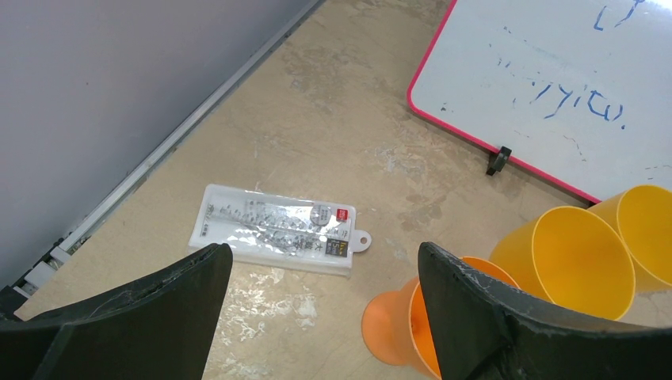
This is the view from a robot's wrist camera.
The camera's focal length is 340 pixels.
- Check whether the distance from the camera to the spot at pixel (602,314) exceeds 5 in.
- Yep
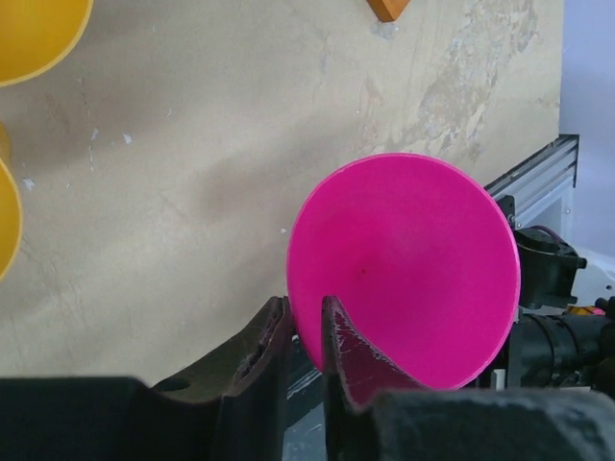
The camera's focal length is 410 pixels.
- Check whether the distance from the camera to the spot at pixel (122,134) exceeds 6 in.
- Yep
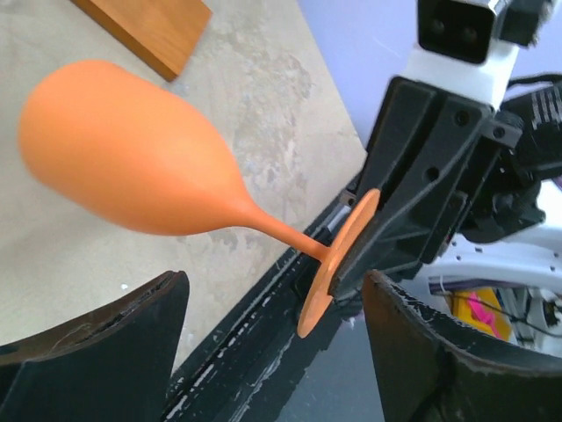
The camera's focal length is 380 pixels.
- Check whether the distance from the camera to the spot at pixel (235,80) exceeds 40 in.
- Nope
